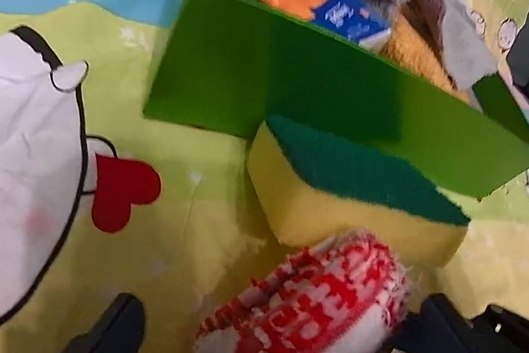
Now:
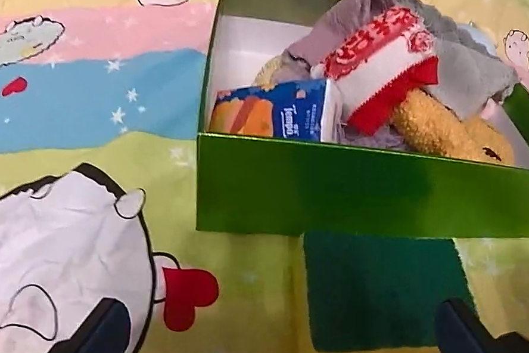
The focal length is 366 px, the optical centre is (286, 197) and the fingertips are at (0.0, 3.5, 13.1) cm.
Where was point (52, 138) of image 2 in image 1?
out of view
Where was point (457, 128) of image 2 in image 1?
[439, 71]
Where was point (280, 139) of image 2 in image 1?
[275, 12]
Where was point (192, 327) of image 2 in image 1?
[125, 228]
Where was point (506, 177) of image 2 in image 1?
[472, 123]
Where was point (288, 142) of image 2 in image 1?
[281, 17]
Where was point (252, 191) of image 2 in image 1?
[221, 72]
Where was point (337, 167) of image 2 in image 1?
[316, 65]
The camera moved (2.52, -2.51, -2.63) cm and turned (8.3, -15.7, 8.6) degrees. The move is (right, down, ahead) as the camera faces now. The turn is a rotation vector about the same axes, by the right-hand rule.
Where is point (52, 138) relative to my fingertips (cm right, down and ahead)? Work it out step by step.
In image 1: out of view, so can't triangulate
Estimated depth ≈ 22.2 cm
Right of the camera ≈ -16.9 cm
Down from the camera ≈ -4.3 cm
From the fingertips = (right, down, depth) - fingertips = (-16.9, -4.3, 22.2) - (0.0, 3.5, 13.1) = (-16.9, -7.8, 9.1) cm
If I closed now, would that point be between the fingertips? no
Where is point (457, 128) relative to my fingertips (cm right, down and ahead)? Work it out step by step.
In image 1: (439, 71)
Lens distortion: large, but it mostly cancels out here
Without the rotation = (439, 71) rotated by (-8.3, 15.7, -8.6) degrees = (543, 81)
Disparity in x = 543 - 457 = 86 px
Pixels from centre = 543 - 286 = 257 px
Depth = (focal length × move right - pixels from centre × move ahead) / disparity = (366 × 2.52 - 257 × (-2.63)) / 86 = (922.32 - (-675.91)) / 86 = 1598.23 / 86 = 18.6 cm
Right of the camera ≈ 9.5 cm
Down from the camera ≈ -3.9 cm
From the fingertips = (right, down, depth) - fingertips = (9.5, -3.9, 18.6) - (0.0, 3.5, 13.1) = (9.5, -7.4, 5.5) cm
If I closed now, would that point be between the fingertips? no
